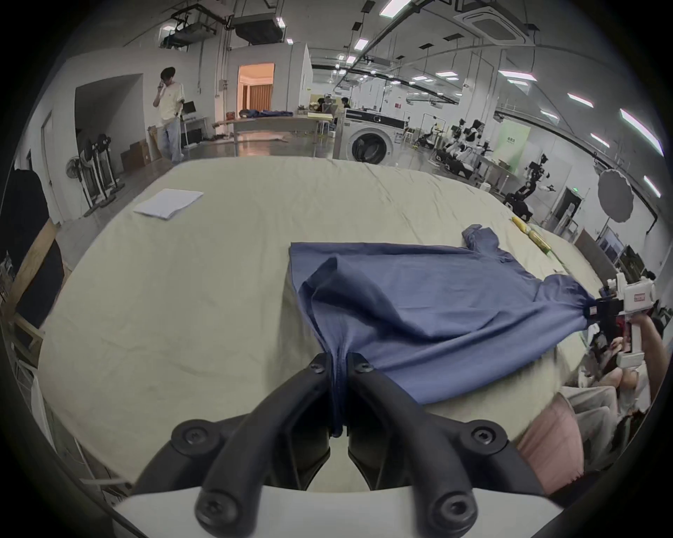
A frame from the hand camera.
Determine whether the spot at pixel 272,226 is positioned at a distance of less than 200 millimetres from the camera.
No
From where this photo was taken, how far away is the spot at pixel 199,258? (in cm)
32 centimetres
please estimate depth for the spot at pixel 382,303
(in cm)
20 centimetres
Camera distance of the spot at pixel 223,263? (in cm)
32 centimetres
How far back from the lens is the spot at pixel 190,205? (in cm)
44 centimetres
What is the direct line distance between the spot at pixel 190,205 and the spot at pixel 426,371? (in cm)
63 centimetres
